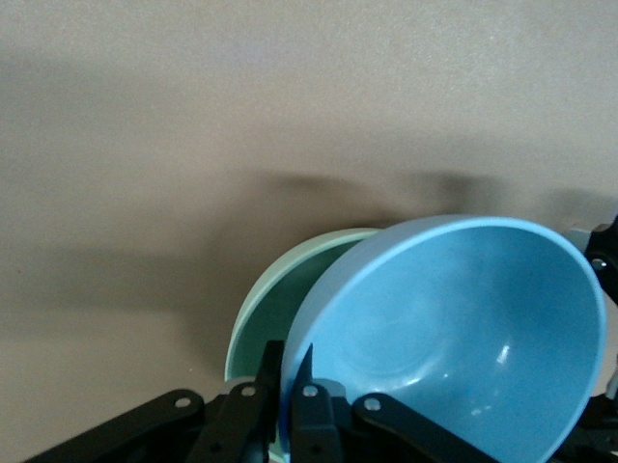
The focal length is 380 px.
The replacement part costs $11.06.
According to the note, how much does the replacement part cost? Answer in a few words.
$11.06
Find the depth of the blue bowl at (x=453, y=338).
0.174 meters
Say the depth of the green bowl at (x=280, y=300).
0.205 meters
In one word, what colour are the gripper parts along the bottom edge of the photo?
Black
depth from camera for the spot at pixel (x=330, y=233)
0.201 meters
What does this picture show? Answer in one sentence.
A blue bowl sits in front of a pale green bowl against a plain beige surface, with black gripper parts at the bottom and right edges.
